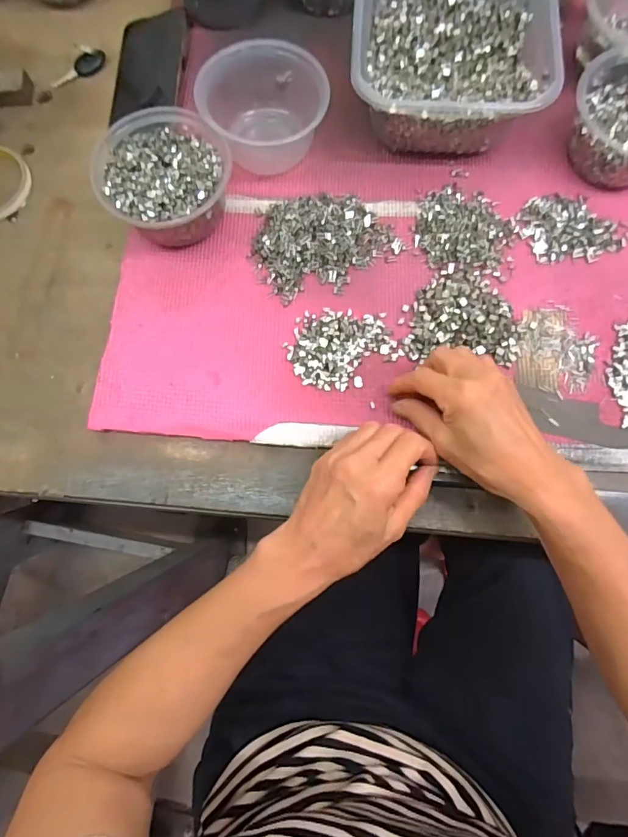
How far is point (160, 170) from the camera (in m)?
0.387
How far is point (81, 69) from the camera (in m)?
0.492
